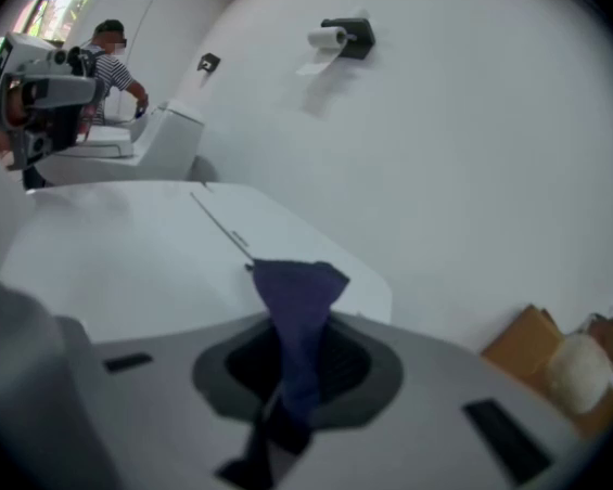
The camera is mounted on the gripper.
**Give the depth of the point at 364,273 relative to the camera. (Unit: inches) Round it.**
11 in, roughly.

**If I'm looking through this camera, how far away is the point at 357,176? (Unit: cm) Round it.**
About 39 cm.

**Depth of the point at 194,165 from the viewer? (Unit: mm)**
I'd estimate 865 mm.

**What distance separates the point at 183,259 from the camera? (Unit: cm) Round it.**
Its depth is about 13 cm.

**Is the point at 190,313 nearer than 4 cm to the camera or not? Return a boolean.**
false

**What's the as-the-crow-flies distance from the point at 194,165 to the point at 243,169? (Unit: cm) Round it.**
Looks like 57 cm.

